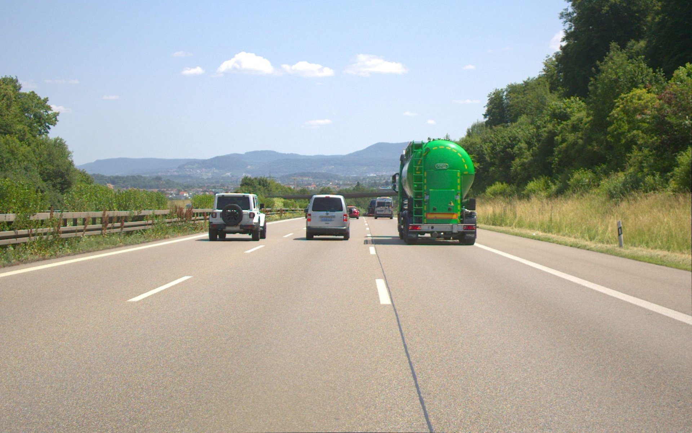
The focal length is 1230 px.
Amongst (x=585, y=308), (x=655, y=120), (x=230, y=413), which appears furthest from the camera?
(x=655, y=120)

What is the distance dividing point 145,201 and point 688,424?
39385 millimetres

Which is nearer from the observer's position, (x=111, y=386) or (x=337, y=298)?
(x=111, y=386)

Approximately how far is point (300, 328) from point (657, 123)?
49708 millimetres

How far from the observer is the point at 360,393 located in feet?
31.3

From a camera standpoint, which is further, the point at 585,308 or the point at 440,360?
the point at 585,308

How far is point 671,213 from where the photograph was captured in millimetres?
45743

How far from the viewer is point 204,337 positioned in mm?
13159

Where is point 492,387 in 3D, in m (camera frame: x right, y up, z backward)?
(1.18, -1.38, -9.75)

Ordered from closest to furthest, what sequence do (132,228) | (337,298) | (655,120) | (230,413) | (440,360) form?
(230,413) → (440,360) → (337,298) → (132,228) → (655,120)

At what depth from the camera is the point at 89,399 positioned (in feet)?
30.1

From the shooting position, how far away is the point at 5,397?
9210 mm

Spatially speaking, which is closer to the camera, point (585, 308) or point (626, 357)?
point (626, 357)

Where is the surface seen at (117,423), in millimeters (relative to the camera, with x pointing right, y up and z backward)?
(-1509, -1398, -8241)

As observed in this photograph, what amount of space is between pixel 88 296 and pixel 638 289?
9.07 meters

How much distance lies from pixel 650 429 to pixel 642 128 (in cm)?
6503

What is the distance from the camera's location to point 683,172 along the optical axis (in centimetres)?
5763

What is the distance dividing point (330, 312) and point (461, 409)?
24.5ft

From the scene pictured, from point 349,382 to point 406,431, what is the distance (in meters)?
1.98

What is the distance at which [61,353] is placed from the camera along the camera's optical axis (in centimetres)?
1181

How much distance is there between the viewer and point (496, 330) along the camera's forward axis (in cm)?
1414

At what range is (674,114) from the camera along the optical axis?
2340 inches

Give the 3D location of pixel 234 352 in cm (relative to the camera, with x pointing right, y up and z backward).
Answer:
(-107, -136, -1210)
